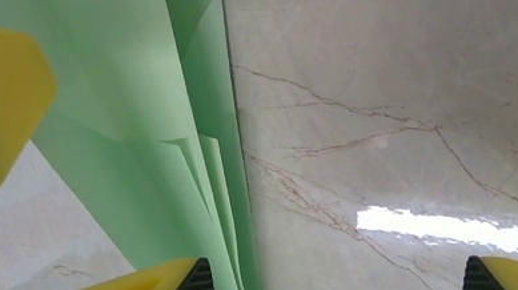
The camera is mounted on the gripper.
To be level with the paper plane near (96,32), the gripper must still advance 8.3 cm.
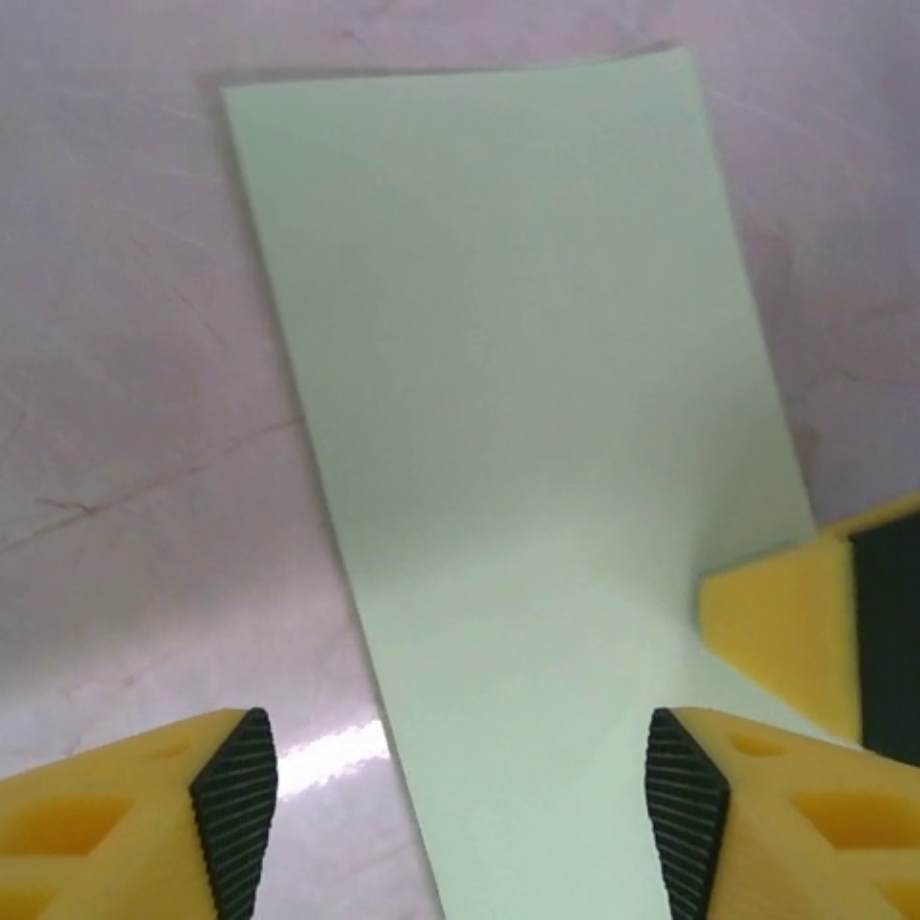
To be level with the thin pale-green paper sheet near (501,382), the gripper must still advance 7.2 cm.
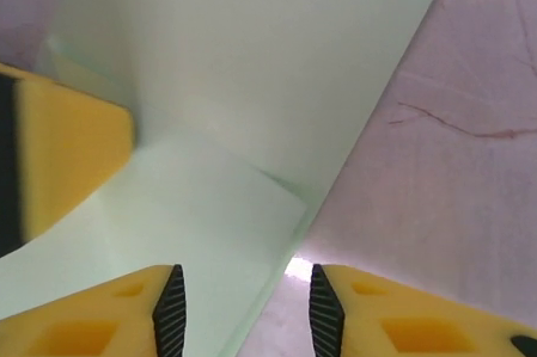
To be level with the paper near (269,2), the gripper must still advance 4.9 cm.
